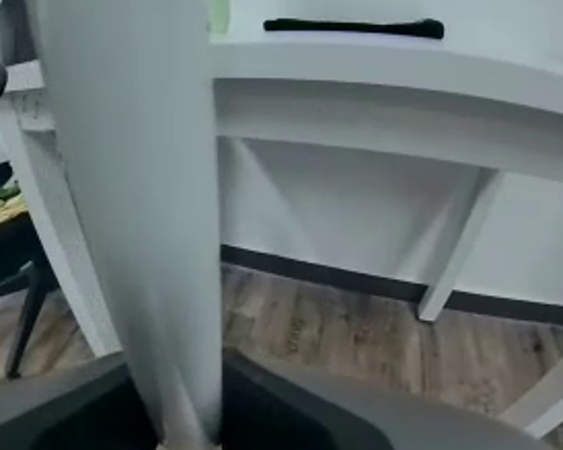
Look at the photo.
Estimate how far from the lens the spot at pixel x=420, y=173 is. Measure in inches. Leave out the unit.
31.6
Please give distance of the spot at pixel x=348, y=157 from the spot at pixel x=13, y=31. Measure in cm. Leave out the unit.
106.4
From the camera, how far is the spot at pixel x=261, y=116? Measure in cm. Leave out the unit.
21.5
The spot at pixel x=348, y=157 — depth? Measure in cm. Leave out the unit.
81.4
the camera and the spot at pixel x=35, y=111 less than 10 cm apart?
No.
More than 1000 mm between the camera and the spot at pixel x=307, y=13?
No.
